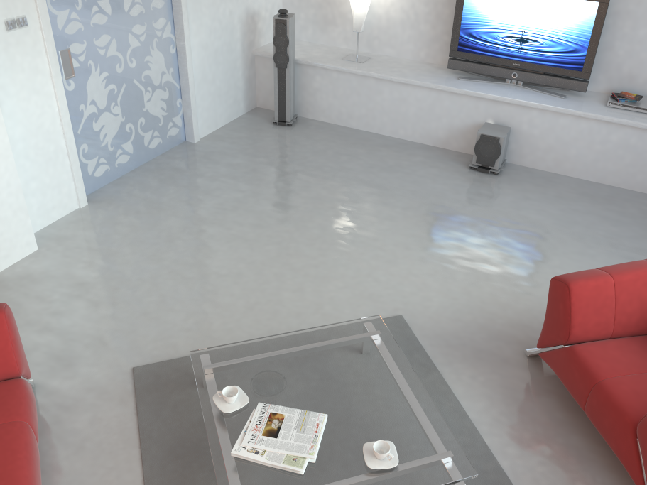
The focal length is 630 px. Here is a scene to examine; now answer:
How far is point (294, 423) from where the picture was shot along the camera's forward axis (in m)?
2.93

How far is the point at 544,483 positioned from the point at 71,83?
4.29m

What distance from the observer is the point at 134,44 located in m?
5.41

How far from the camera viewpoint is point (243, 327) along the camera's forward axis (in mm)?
3992

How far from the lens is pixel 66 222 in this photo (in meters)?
5.01

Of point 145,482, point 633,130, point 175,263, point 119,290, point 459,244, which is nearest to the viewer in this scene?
point 145,482

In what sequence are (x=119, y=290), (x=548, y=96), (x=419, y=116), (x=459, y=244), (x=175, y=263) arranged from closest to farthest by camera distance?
(x=119, y=290), (x=175, y=263), (x=459, y=244), (x=548, y=96), (x=419, y=116)

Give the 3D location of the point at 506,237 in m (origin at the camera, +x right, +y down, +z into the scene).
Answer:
(1.45, -0.04, 4.98)

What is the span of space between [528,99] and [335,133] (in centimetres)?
197

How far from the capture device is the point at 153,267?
4.53 m

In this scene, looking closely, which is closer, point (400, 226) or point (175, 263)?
point (175, 263)

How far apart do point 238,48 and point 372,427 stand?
4.80 m

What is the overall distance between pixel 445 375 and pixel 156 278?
208cm

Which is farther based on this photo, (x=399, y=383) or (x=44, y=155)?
(x=44, y=155)

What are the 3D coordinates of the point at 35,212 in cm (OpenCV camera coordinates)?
(-218, -23, 483)

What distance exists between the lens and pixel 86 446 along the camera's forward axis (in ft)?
10.5

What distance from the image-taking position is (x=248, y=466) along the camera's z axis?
276cm

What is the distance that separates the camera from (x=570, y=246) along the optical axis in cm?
489

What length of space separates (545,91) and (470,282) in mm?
2530

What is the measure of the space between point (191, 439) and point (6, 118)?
2.65 meters

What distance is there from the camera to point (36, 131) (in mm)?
4642

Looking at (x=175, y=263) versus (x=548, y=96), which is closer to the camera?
(x=175, y=263)

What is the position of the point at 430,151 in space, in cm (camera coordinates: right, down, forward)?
(108, -92, 633)
